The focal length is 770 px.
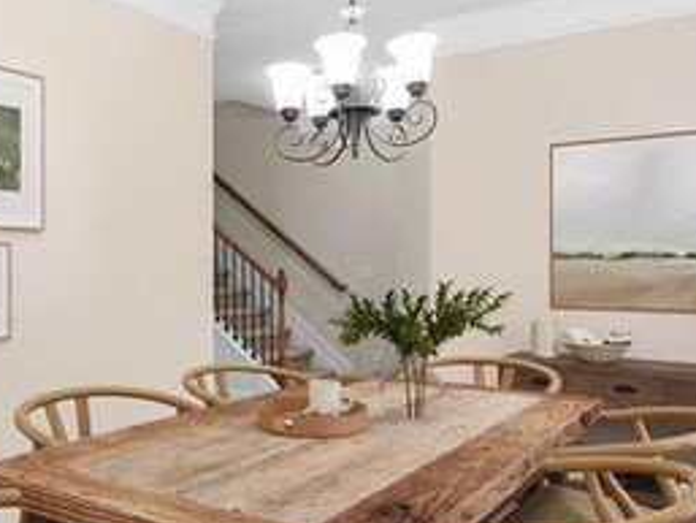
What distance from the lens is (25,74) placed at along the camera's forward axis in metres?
3.02

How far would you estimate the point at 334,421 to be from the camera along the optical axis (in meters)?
2.07

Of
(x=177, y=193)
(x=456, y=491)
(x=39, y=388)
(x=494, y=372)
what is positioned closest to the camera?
(x=456, y=491)

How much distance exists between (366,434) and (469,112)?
294cm

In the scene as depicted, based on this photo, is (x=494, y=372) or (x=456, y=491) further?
(x=494, y=372)

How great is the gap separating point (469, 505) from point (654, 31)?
337 cm

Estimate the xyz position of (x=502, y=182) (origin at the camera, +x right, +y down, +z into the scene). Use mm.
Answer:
(833, -445, 4583)

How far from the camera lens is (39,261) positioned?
10.2 feet

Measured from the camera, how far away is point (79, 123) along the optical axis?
3.31 metres

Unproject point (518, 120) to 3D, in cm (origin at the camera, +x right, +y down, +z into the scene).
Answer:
(91, -79, 454)

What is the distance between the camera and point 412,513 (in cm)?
147

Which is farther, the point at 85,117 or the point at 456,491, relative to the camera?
the point at 85,117

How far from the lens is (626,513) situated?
6.42 feet

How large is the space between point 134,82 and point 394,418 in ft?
7.19

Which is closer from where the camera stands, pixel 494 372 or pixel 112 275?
pixel 112 275

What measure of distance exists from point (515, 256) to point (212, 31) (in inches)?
83.3

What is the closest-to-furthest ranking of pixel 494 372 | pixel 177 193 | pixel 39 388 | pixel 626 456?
pixel 626 456 → pixel 39 388 → pixel 177 193 → pixel 494 372

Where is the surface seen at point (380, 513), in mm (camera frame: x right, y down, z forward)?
(50, 467, 1457)

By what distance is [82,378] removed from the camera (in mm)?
3328

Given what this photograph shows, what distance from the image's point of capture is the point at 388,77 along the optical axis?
258 cm

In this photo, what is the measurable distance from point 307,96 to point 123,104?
134cm

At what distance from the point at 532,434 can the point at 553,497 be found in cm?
41

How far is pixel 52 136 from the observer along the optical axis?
10.4ft
